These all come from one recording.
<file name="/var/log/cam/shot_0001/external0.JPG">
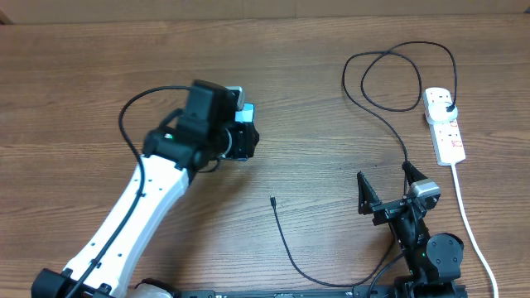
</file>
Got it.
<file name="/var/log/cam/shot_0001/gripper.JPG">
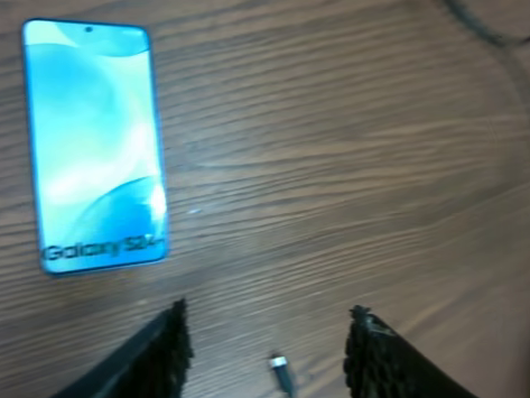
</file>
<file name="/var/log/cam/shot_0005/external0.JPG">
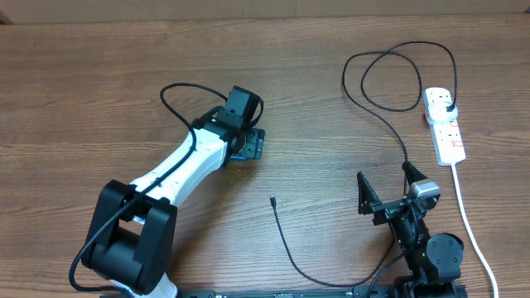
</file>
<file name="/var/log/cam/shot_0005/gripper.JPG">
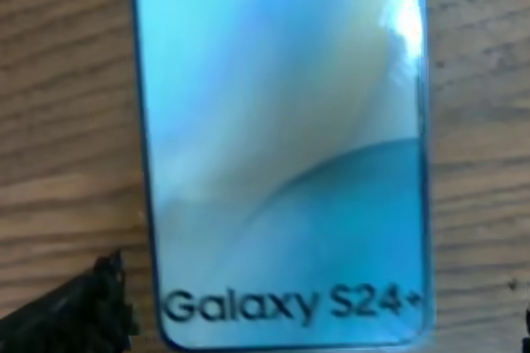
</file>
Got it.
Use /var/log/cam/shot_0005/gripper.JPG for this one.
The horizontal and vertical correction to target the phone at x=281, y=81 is 1.3cm to the left and 2.3cm up.
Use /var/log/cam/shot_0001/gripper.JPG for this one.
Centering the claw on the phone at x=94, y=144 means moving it 11.1cm to the left and 0.5cm up.
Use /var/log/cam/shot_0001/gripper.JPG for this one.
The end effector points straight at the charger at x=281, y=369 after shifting 0.6cm to the right and 16.1cm down.
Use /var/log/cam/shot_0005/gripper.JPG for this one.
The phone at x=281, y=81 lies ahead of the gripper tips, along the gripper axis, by 5.0cm.
